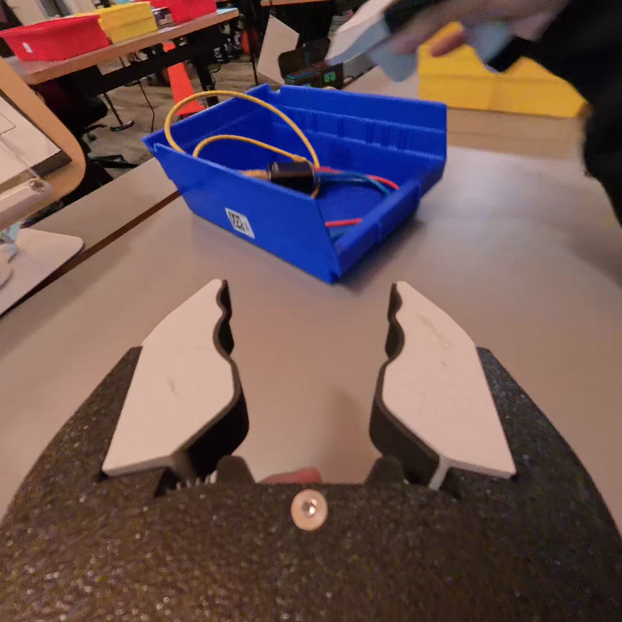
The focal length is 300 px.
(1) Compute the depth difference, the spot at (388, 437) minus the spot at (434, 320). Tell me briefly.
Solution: Approximately -0.026 m.
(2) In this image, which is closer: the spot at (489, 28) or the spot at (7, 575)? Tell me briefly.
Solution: Closer: the spot at (7, 575)
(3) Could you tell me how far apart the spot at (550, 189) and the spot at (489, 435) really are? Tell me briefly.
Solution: 0.426 m or so.
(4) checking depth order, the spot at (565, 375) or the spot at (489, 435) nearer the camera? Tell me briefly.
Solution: Pretty sure it's the spot at (489, 435).
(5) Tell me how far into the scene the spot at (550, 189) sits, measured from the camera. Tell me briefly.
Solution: Roughly 0.359 m.
